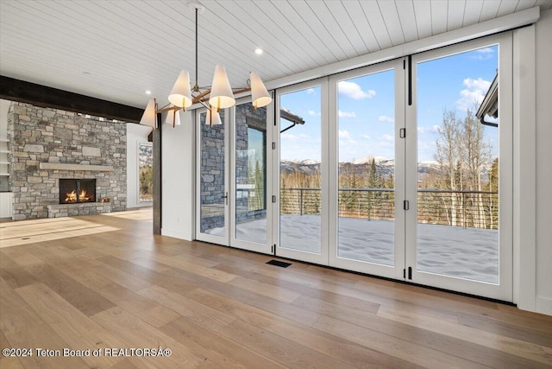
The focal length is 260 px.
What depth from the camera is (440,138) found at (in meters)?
2.92

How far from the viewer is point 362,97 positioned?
3391 millimetres

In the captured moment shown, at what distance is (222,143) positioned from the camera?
473 cm

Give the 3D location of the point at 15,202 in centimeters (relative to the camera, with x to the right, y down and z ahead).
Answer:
(-784, 54, 777)

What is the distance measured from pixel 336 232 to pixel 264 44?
2510mm

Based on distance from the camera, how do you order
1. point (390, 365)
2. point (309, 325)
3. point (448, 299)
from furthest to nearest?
point (448, 299) → point (309, 325) → point (390, 365)

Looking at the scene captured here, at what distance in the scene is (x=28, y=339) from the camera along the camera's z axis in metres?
1.95

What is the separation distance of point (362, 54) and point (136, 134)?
415 inches

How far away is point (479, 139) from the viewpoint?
273 centimetres

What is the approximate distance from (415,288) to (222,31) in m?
3.50

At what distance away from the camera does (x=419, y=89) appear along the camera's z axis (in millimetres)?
2984

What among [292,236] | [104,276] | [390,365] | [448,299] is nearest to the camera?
[390,365]

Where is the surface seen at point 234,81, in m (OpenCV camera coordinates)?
(-0.67, -1.63, 4.11)

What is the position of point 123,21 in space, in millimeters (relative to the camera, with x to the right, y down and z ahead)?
(-1495, -1601, 2537)

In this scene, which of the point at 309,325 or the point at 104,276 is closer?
the point at 309,325

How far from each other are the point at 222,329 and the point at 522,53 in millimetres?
3641

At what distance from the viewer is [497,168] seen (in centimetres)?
264

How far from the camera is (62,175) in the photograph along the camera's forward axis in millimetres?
8781

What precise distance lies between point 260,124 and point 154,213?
3.36m

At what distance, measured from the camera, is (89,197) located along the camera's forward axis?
956 cm

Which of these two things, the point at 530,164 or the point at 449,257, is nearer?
the point at 530,164

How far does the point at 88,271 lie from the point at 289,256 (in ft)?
8.97
